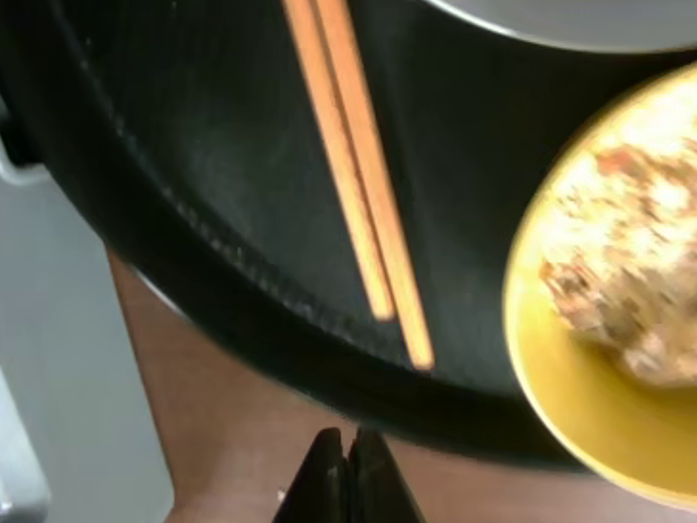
I'm checking: the surface at (554, 364) further than 280 mm from the camera? True or false?
False.

From the camera, how far is the surface at (142, 301)? A rough figure will do. Tell me briefly.
Around 227 mm.

At what distance from the camera does the surface at (506, 414) appear? A rough figure will do. Answer in a sentence.
The depth is 213 mm.

